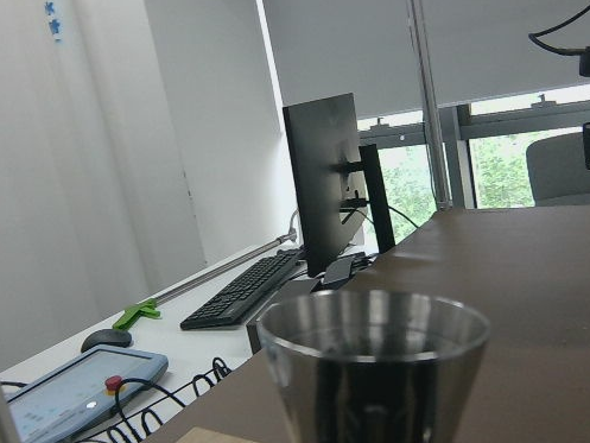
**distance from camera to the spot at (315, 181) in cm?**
105.4 cm

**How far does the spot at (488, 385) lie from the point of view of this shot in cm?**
62.9 cm

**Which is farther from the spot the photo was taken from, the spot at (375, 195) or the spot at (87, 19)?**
the spot at (87, 19)

